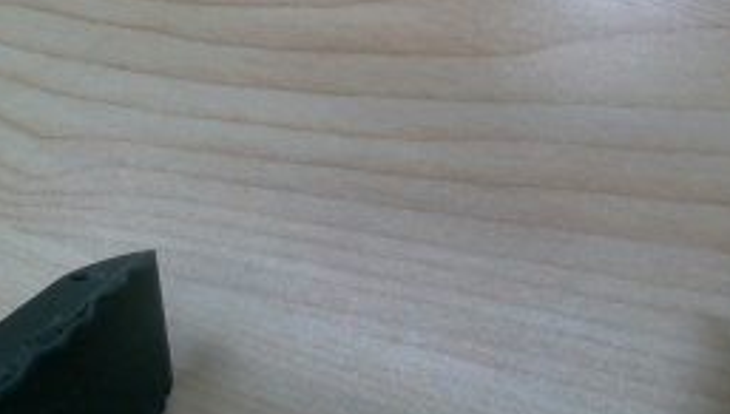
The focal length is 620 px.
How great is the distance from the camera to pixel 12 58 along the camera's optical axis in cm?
13.7

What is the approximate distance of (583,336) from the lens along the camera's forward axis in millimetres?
98

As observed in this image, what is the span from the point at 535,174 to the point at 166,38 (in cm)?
8.3

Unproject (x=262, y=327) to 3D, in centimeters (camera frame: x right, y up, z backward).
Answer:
(-1.7, -2.0, -10.3)

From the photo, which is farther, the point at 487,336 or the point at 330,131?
the point at 330,131

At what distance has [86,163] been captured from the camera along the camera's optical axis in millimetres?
122

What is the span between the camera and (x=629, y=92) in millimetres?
122

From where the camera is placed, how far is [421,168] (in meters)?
0.116

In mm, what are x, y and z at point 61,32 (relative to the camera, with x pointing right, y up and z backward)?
(-65, 37, -139)

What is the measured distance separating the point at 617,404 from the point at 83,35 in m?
0.129

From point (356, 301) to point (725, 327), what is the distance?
0.203 ft

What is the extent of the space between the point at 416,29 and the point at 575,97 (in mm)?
37

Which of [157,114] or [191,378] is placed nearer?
[191,378]

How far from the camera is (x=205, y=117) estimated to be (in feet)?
0.412

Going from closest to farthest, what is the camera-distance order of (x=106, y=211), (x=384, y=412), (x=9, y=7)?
(x=384, y=412), (x=106, y=211), (x=9, y=7)

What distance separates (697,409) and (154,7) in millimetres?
134

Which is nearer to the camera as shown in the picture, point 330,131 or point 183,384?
point 183,384

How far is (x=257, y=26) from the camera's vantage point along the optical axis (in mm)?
137

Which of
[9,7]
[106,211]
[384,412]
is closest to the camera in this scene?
[384,412]

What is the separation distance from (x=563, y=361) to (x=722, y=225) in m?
0.040

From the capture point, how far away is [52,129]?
12.7 cm

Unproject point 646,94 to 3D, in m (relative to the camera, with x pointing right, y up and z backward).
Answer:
(0.057, 0.023, -0.121)

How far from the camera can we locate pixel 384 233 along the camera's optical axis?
110 millimetres
